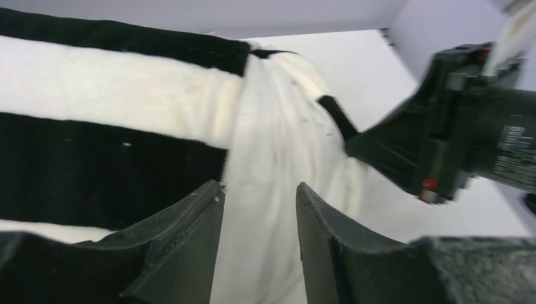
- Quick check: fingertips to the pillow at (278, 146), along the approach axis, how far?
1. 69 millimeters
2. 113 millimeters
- 1
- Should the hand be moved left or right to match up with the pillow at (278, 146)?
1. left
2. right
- 2
